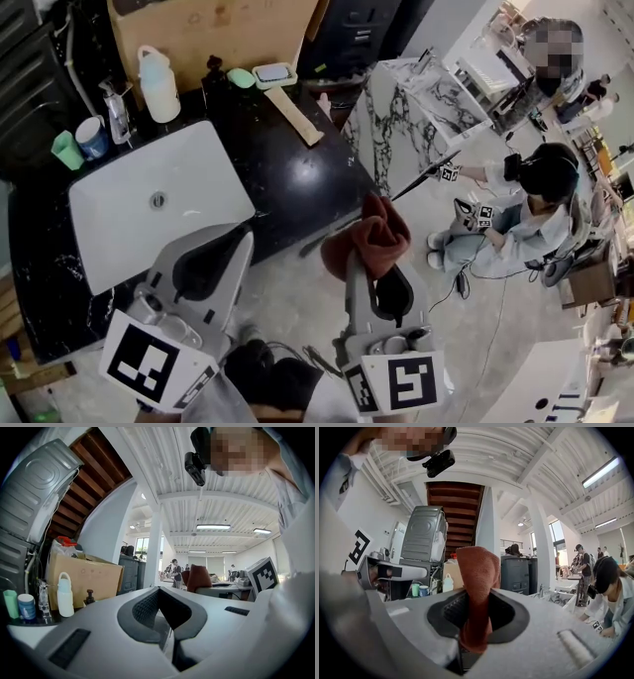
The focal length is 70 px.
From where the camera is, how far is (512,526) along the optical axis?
10.527ft

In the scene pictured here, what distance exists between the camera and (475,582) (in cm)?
8.0

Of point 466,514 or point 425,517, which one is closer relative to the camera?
point 425,517

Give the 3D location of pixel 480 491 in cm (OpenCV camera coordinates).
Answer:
(3.9, -134.8, 140.5)

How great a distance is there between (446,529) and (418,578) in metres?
1.015

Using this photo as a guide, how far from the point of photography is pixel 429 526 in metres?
0.894

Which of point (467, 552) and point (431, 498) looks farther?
point (431, 498)

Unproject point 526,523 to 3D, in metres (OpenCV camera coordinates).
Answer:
(1.920, -1.126, 2.601)

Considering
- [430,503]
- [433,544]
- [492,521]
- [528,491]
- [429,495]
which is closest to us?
[433,544]

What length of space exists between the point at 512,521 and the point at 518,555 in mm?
2452

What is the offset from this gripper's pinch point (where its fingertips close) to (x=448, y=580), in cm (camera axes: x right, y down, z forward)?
(-23.6, 18.3, 44.3)

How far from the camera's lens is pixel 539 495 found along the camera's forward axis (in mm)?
1226

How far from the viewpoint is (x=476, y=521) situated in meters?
1.957

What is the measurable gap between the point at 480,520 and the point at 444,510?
1.038 m

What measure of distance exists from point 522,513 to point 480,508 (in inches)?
62.55

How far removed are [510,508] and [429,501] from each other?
2451mm

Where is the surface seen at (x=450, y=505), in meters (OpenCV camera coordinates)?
(-0.710, -1.145, 1.628)

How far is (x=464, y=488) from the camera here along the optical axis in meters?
1.354

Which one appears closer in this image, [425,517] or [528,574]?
[425,517]

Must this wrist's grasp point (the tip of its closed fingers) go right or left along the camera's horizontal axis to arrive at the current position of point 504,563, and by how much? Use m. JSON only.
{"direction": "right", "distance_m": 0.418}

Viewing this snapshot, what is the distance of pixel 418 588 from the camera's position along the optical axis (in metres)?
0.459

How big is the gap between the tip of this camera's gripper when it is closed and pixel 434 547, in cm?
100.6

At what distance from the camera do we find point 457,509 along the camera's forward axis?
68.05 inches

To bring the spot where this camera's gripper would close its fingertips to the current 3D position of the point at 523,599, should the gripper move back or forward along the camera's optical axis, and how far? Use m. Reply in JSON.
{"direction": "back", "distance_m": 0.048}

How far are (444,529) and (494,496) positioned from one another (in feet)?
3.644

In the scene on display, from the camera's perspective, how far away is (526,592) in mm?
1047

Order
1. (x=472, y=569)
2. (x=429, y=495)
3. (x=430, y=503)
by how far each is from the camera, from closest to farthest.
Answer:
(x=472, y=569) → (x=429, y=495) → (x=430, y=503)
